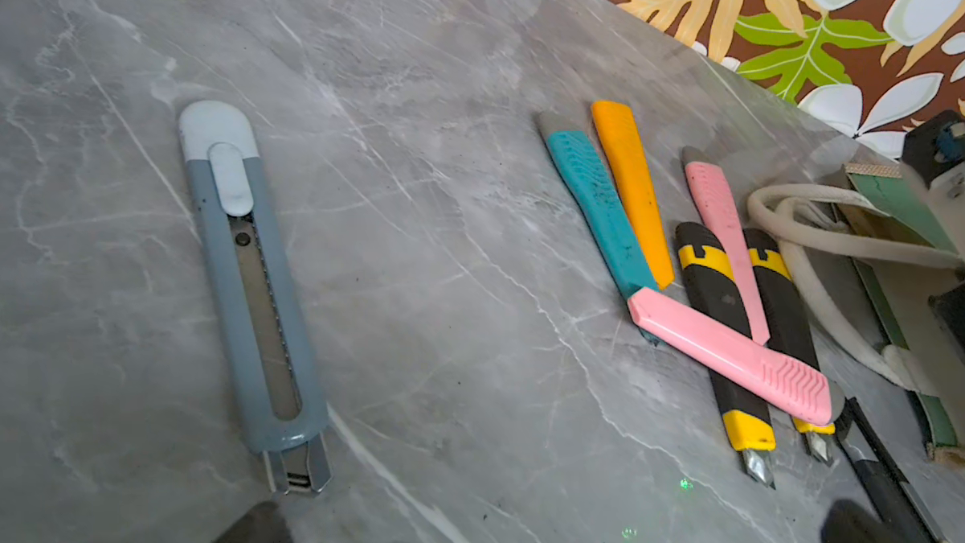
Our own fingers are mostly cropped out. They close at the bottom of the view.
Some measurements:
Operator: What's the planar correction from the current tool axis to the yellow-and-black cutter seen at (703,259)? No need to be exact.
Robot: 10 centimeters to the right and 9 centimeters down
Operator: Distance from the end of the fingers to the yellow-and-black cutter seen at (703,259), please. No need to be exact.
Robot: around 29 centimeters
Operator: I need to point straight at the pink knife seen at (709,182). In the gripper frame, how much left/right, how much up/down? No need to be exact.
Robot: 12 centimeters to the right and 7 centimeters down
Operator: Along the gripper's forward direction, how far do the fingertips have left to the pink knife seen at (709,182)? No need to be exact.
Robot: around 33 centimeters
